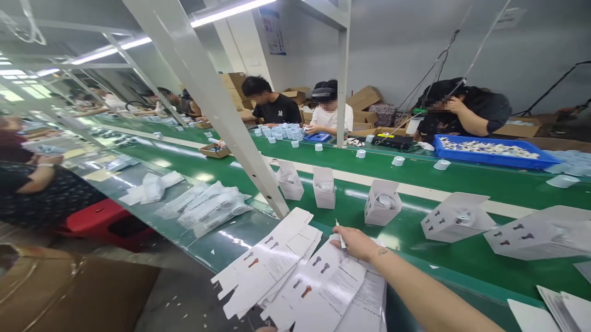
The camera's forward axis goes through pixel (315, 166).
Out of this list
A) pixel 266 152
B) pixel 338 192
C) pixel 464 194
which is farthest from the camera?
pixel 266 152

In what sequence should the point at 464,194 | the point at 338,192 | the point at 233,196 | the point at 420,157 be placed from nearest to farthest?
1. the point at 464,194
2. the point at 233,196
3. the point at 338,192
4. the point at 420,157

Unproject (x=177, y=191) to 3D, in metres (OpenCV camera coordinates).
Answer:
(-0.775, 0.188, 0.823)

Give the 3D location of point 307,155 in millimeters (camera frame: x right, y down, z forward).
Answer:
(-61, -102, 1113)

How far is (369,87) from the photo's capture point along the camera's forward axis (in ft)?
9.402

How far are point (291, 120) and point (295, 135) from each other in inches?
20.23

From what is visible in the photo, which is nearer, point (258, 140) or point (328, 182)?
point (328, 182)

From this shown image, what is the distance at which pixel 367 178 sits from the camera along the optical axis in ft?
2.535

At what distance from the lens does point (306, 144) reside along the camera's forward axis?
111.8 cm

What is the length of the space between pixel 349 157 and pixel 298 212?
59.7 cm

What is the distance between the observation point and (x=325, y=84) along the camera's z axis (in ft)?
3.262

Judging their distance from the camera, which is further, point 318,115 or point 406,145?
point 318,115

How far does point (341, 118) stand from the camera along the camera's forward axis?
88.7cm

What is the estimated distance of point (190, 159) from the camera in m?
1.283

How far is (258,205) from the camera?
0.637 m

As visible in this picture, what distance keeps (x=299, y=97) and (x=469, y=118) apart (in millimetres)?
3018

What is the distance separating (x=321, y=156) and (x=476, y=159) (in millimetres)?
877

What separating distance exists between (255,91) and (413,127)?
1.310 meters

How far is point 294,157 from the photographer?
1.161 metres

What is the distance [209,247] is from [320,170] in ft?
1.708

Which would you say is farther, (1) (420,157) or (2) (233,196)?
(1) (420,157)

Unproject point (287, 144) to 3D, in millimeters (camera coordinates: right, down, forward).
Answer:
(-230, -230, 1187)

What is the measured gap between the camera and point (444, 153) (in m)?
0.839
